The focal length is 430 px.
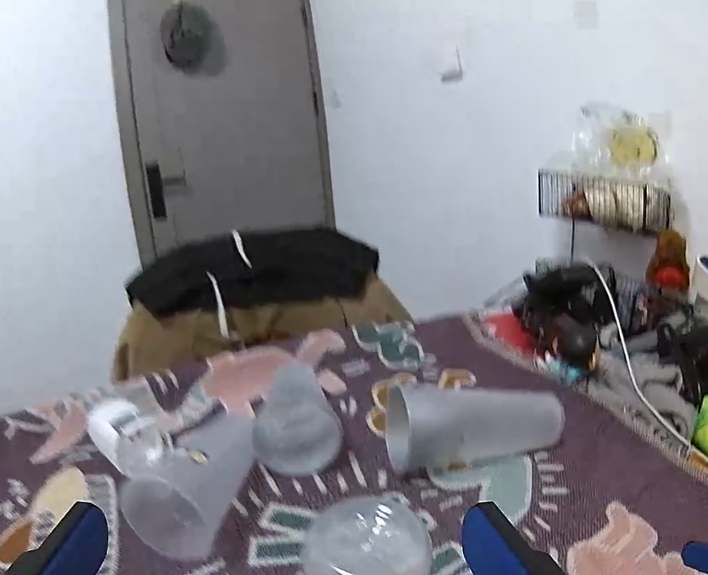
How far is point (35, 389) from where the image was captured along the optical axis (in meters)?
1.424

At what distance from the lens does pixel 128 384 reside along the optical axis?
492 mm

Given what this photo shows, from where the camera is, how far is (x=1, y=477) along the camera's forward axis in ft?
1.095

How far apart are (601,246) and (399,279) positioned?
0.868m

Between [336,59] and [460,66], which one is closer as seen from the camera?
[460,66]

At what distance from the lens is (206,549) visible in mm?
267

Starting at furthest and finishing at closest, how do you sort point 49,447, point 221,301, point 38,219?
point 38,219, point 221,301, point 49,447

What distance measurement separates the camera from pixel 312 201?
1936mm

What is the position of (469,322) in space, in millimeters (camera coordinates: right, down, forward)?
(197, 53, 706)

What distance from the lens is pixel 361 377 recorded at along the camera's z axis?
1.888 feet

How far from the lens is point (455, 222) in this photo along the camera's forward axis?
1.301m

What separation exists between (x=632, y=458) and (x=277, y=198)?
1705mm

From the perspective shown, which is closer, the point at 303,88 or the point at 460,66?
the point at 460,66

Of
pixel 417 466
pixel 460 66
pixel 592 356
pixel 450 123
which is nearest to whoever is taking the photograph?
pixel 417 466

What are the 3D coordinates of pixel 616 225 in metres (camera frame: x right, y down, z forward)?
(0.513, -0.148, 0.713)

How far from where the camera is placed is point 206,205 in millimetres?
1691

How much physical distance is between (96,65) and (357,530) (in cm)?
184.7

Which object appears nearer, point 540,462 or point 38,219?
point 540,462

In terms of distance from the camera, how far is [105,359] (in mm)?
1588

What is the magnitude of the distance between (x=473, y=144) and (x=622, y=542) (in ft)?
3.582

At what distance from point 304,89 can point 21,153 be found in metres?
1.229

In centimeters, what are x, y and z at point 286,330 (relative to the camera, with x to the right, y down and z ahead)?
(-12.9, 8.3, 80.9)

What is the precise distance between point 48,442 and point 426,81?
1.361 metres
